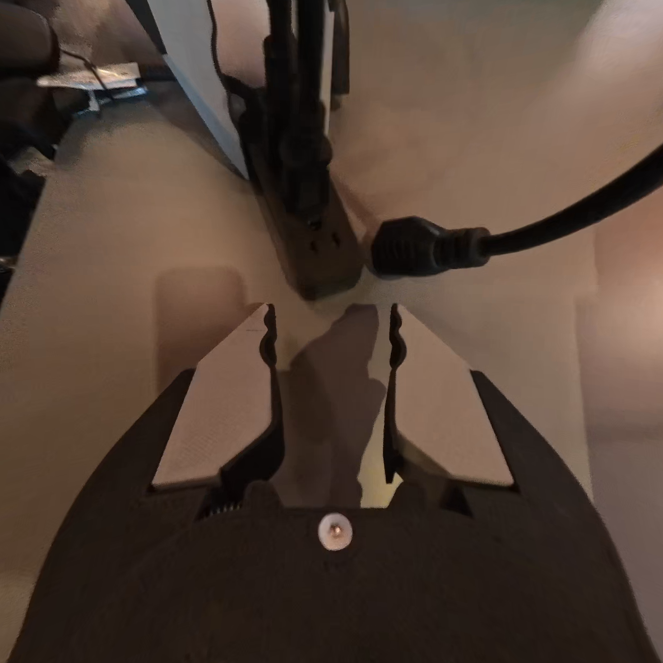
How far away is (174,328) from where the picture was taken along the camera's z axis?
16.6 cm

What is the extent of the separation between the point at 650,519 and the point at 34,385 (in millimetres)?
341

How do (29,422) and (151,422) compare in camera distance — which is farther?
(29,422)

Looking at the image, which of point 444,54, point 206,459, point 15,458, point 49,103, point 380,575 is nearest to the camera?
point 380,575

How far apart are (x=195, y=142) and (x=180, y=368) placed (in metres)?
0.150

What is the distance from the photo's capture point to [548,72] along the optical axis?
0.739 ft

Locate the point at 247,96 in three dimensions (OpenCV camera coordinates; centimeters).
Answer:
(-5.2, -14.7, 18.1)

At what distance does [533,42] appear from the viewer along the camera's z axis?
23.1cm

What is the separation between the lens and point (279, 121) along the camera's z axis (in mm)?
132

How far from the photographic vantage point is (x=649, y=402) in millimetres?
172

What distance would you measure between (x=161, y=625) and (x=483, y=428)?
0.236ft

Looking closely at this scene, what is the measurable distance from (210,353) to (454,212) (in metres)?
0.179

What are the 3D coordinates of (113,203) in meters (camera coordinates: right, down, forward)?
(-0.134, -0.079, 0.180)

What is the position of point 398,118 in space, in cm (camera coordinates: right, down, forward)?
(4.8, -15.3, 20.7)

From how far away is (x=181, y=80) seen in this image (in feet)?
0.468

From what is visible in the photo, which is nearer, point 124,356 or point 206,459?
point 206,459

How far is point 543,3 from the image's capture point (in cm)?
24.1

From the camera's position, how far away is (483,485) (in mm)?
61

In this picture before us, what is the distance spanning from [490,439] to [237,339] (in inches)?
3.31

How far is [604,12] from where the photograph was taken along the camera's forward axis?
9.59 inches

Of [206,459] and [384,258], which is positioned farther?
[384,258]

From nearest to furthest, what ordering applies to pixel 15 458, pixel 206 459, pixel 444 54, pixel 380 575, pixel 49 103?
pixel 380 575 < pixel 206 459 < pixel 15 458 < pixel 49 103 < pixel 444 54

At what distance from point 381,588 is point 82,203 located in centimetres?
23.9
